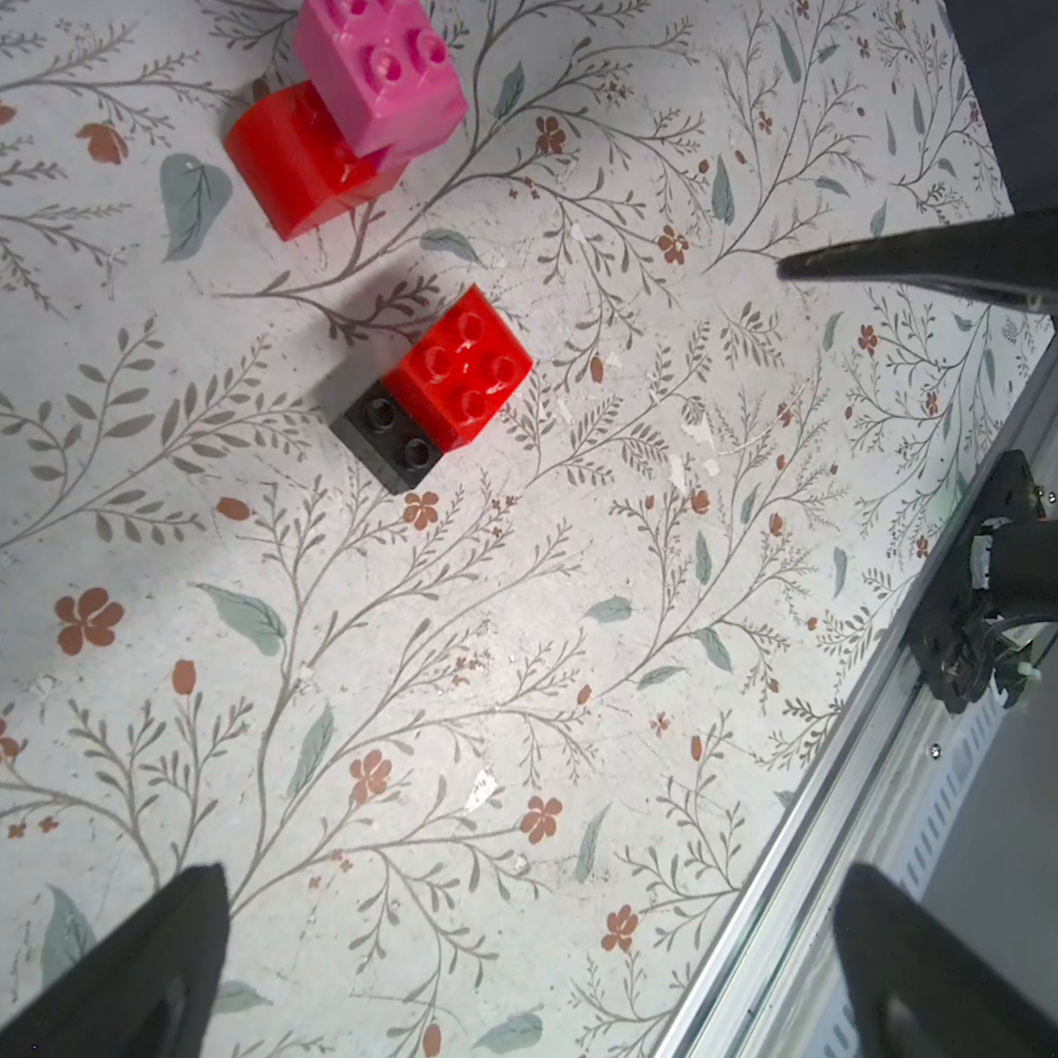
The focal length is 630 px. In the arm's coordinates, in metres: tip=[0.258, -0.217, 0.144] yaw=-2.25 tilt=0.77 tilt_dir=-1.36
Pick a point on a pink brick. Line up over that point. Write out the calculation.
Pink brick: pixel (372, 51)
Going straight down, the gripper lands at: (316, 741)
Error right in the image ~ -0.006 m, after correcting for the viewing angle (in raw pixels, the point is right of the landing spot)
Error up in the image ~ 0.176 m
Image right, in the arm's axes = (cos(yaw), sin(yaw)) = (cos(-2.25), sin(-2.25)) = (-0.628, -0.778)
Image up, in the arm's axes = (-sin(yaw), cos(yaw)) = (0.778, -0.628)
Move = error right * image right + error up * image up = -0.006 * (-0.628, -0.778) + 0.176 * (0.778, -0.628) = (0.141, -0.106) m
Goal = tip + move = (0.258, -0.217) + (0.141, -0.106) = (0.399, -0.323) m
Distance to move = sqrt(0.141**2 + (-0.106)**2) = 0.176 m
Lined up to begin with (within 0.02 m)? 0.176 >= 0.02, so no
